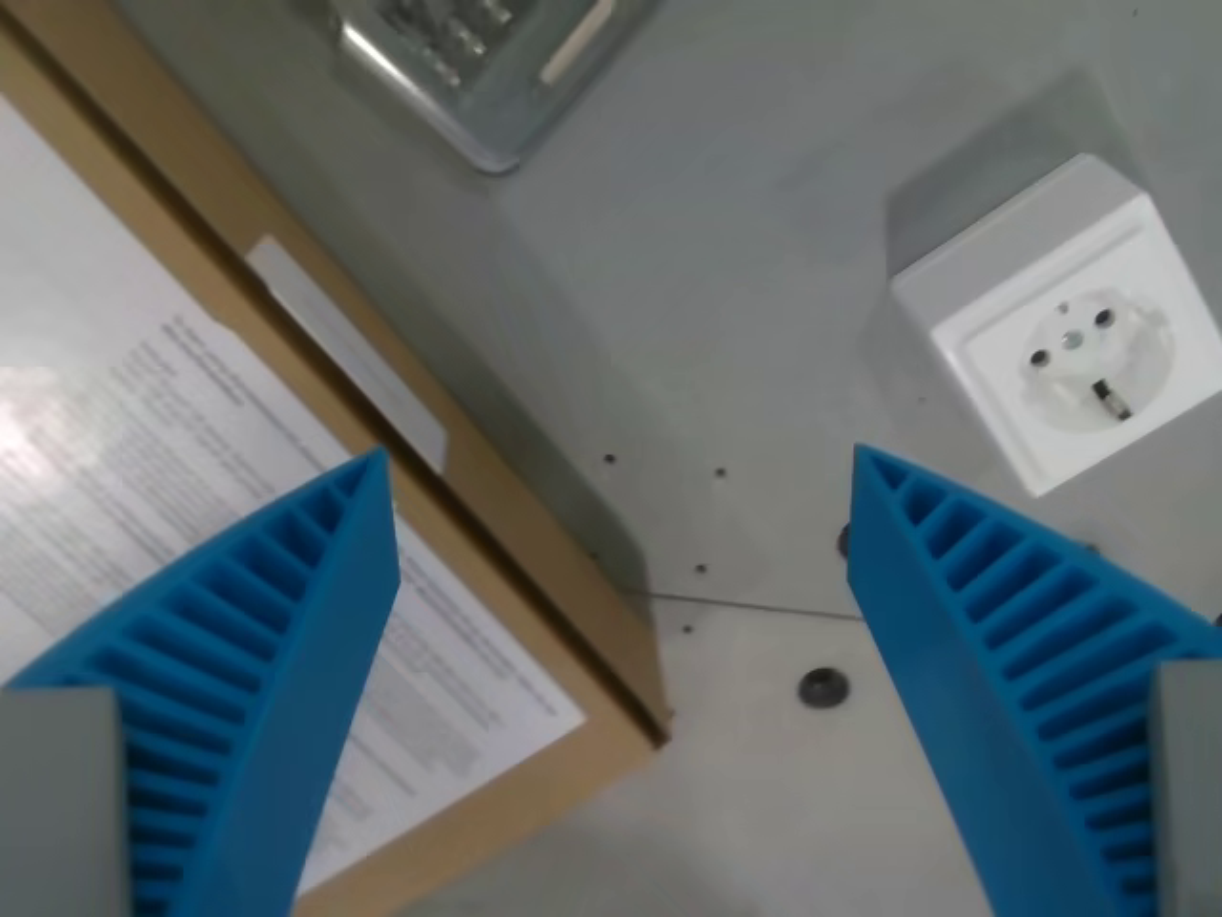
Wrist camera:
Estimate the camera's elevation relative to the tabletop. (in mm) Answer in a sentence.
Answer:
The camera is at 335 mm.
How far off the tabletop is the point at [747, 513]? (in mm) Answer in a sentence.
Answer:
It's 0 mm up.
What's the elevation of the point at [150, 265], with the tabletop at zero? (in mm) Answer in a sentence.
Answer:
Its height is 59 mm.
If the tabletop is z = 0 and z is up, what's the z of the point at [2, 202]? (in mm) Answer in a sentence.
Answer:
Its height is 58 mm.
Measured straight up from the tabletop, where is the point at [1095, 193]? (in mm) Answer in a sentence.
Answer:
It's 29 mm up.
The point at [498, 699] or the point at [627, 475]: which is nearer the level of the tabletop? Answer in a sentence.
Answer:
The point at [627, 475] is lower.
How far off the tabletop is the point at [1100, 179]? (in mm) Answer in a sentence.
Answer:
Its height is 23 mm.
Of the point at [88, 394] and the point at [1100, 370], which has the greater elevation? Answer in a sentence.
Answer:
The point at [88, 394] is higher.
